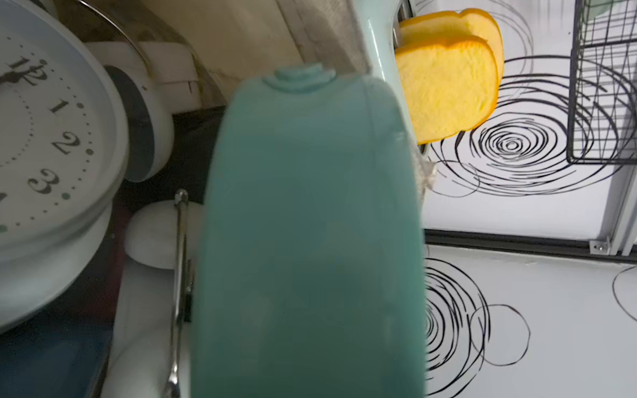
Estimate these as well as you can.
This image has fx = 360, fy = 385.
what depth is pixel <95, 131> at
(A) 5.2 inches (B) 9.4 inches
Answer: A
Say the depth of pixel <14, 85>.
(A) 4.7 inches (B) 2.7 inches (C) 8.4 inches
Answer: A
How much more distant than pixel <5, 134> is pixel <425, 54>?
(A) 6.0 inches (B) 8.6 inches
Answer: B
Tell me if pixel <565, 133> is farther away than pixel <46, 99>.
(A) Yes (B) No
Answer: A
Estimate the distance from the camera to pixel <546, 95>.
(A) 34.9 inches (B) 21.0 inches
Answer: B
